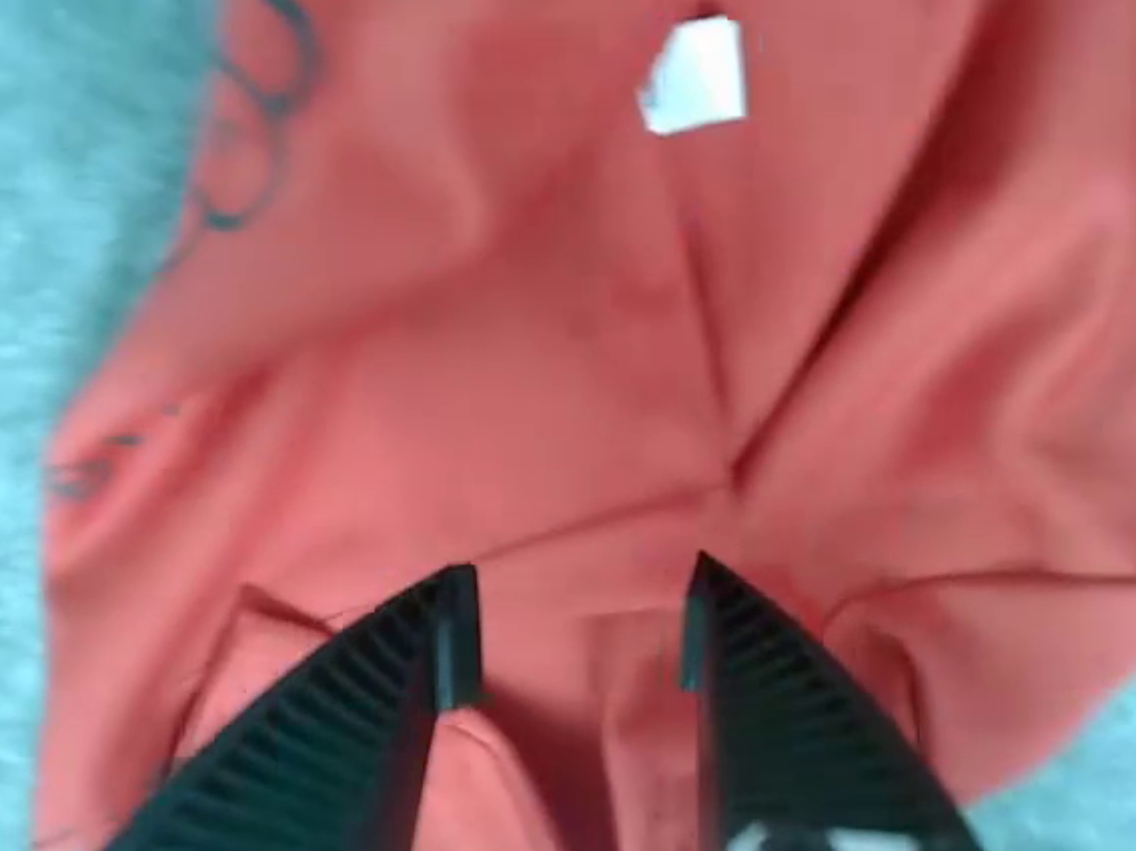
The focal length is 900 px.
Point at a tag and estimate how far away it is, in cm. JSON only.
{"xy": [696, 77], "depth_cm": 14.2}
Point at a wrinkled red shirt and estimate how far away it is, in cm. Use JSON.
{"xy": [493, 355], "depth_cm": 16.0}
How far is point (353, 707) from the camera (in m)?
0.102
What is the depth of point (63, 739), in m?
0.175
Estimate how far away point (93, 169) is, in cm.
15.2
